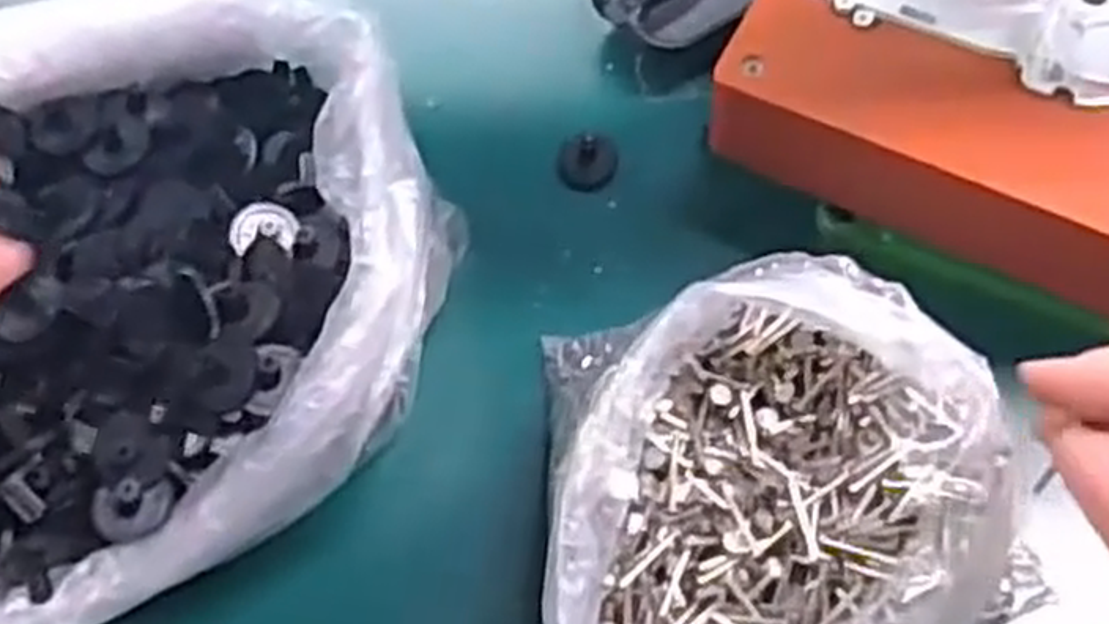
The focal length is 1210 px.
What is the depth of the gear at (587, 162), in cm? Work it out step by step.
Edge pixels: (555, 163), (618, 163)
Real size ≈ 2.2 cm
Apparent size = 618 - 555 = 63 px
Distance = focal length × real size / apparent size = 1210 × 2.2 / 63 = 42.3 cm
